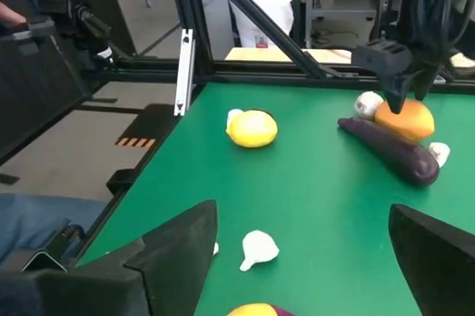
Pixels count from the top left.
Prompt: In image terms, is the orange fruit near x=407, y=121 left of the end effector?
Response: No.

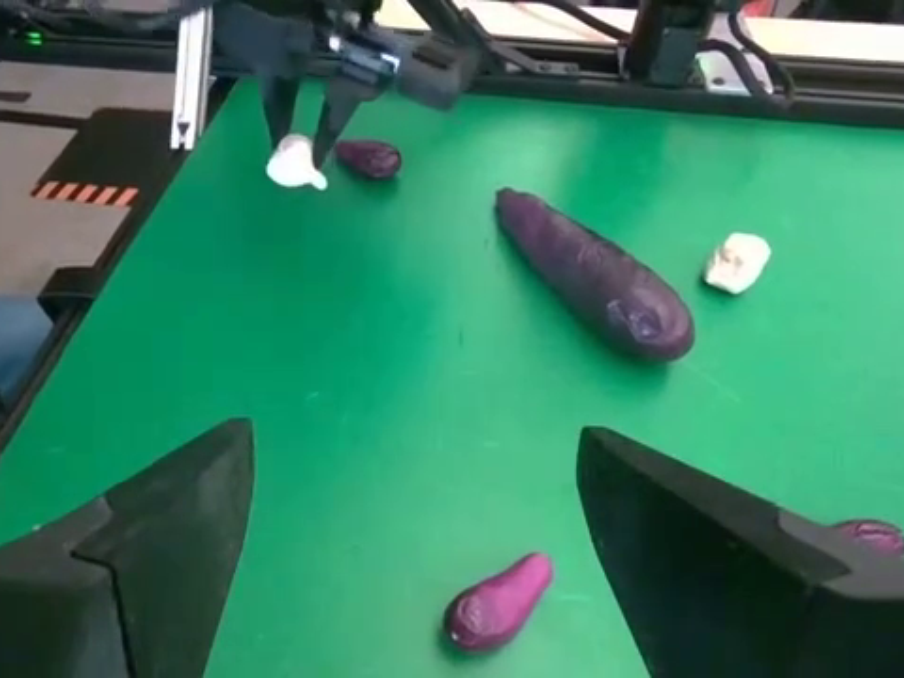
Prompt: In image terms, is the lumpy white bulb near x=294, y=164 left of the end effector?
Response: Yes.

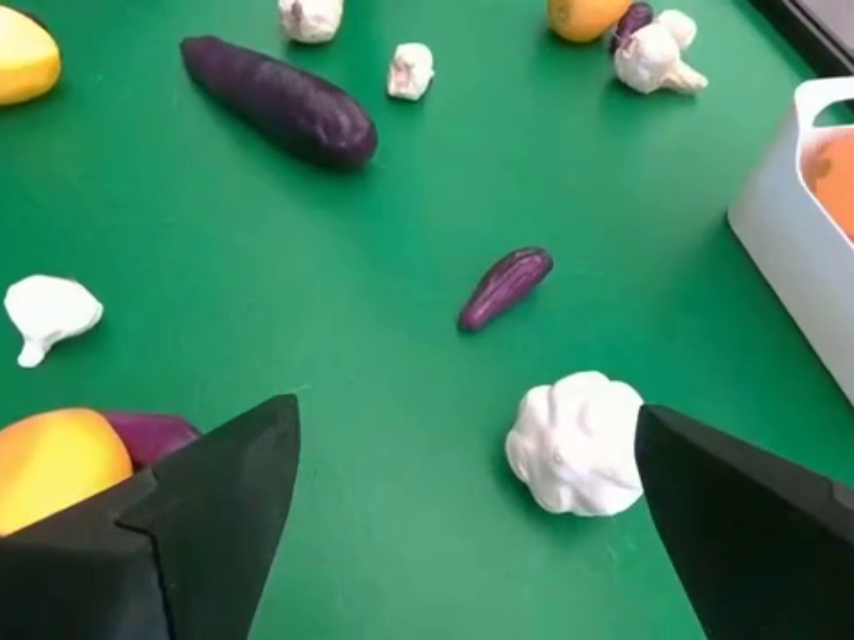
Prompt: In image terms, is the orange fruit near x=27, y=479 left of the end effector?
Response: Yes.

